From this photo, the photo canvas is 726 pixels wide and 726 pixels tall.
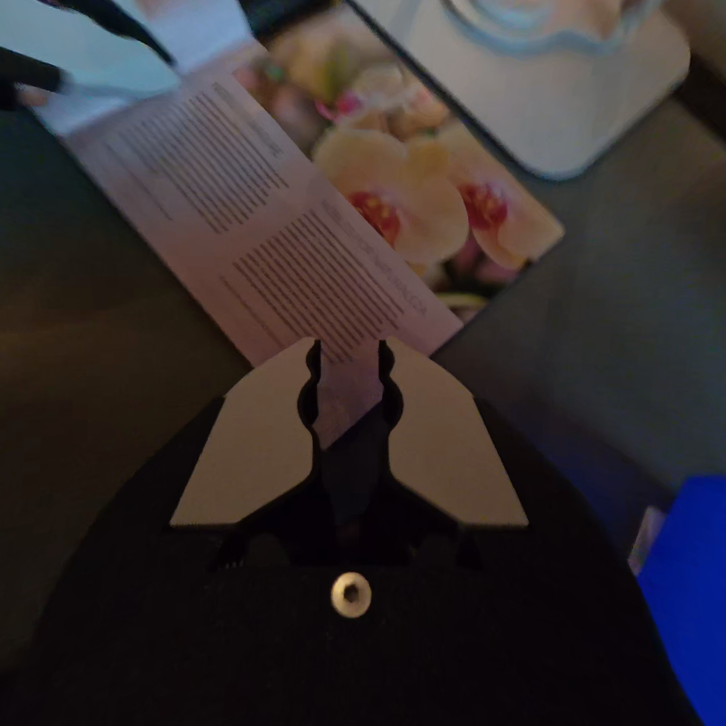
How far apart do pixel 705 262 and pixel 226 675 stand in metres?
0.279

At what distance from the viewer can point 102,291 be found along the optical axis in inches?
5.70

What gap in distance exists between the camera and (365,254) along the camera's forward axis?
6.55 inches

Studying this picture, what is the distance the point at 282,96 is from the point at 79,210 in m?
0.117

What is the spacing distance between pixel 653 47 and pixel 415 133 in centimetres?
17.8

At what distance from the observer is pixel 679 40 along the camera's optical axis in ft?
0.737

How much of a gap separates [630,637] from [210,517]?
7.0 centimetres

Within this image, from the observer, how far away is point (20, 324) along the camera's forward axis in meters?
0.137

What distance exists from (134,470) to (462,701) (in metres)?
0.139

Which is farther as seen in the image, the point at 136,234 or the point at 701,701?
the point at 136,234

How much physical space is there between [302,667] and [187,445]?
5.2cm

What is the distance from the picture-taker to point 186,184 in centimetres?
16.1

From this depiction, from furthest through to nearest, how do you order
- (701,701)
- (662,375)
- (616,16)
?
(616,16)
(662,375)
(701,701)

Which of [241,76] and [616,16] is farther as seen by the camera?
[616,16]

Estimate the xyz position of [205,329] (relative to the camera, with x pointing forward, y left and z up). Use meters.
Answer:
(0.148, 0.071, 0.015)

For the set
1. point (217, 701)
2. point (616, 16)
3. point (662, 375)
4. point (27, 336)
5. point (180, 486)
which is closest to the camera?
point (217, 701)

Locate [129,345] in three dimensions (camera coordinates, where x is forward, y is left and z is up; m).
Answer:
(0.142, 0.101, 0.008)

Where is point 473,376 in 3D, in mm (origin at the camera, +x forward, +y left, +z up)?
(161, -53, -6)

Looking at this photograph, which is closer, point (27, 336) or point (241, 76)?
point (27, 336)

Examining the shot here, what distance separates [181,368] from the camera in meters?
0.143

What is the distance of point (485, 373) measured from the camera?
0.532 ft

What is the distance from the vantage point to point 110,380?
5.42 inches

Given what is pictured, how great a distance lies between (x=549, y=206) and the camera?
0.188 m
